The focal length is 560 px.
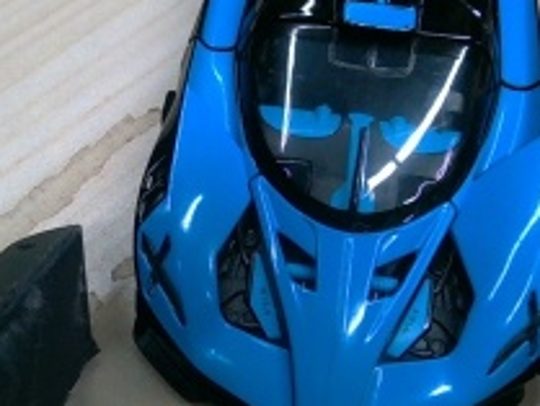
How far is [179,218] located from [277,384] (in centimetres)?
3.0

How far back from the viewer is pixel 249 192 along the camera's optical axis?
8.9 cm

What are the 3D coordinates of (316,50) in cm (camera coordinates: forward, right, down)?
(8.6, 0.7, -2.3)

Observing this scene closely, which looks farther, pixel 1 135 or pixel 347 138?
pixel 1 135

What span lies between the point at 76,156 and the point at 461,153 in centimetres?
7.9

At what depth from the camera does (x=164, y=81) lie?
131 mm

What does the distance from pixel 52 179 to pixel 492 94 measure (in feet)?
0.289

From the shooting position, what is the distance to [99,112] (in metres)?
0.127

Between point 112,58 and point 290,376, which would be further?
point 112,58

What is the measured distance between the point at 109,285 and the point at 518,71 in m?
0.082

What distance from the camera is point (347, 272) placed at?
8.7cm

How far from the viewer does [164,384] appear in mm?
102

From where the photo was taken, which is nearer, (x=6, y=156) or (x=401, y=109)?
(x=401, y=109)

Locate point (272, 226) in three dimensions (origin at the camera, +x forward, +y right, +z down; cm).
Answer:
(8.8, 0.0, 0.4)

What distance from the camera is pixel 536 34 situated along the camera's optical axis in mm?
92

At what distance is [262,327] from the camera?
0.087 metres

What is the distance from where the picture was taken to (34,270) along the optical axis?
7.2 centimetres

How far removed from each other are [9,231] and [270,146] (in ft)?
0.201

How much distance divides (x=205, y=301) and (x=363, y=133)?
3.8cm

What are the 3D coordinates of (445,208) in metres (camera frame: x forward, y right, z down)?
(0.092, 0.028, 0.001)

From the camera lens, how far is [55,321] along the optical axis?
0.076m
